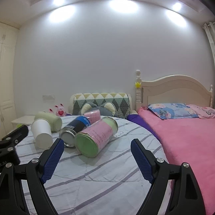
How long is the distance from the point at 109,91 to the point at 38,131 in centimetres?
114.1

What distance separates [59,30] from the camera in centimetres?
111.3

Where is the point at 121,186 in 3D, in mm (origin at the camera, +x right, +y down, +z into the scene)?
(28, 129, 132)

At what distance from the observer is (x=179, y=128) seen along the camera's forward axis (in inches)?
26.27

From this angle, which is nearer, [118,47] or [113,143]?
[113,143]

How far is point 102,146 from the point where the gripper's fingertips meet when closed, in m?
0.102

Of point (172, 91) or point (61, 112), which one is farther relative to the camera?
point (172, 91)

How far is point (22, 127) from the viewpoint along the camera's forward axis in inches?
4.20

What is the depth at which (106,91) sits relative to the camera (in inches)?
51.75

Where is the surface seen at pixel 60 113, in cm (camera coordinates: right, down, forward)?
(-47.7, 6.2, 97.0)

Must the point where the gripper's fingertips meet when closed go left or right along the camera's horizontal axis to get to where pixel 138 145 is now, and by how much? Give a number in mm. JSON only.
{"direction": "right", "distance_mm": 44}

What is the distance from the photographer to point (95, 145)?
0.202m

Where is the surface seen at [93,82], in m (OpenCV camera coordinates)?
(-0.170, -0.330, 1.292)

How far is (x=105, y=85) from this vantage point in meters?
1.298

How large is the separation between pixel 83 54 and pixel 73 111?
0.760 meters

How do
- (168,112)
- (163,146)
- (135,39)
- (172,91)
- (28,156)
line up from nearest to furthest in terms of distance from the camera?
(28,156), (163,146), (168,112), (135,39), (172,91)

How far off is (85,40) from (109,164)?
1452mm

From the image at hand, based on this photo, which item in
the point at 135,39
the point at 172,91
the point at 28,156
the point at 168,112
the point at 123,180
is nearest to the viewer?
the point at 123,180

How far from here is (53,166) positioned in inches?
2.83

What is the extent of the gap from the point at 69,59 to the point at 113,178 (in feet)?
4.723

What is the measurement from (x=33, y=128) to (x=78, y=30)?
1.483m

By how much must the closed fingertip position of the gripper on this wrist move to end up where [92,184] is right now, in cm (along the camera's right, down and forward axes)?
(-1.0, 8.7, 0.9)

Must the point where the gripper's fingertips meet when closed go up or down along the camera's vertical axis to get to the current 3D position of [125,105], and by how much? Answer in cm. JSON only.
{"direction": "up", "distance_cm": 7.2}

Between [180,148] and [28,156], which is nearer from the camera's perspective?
[28,156]

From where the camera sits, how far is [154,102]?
1.294 metres

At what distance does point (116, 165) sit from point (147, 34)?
1.603m

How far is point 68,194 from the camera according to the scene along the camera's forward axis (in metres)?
0.108
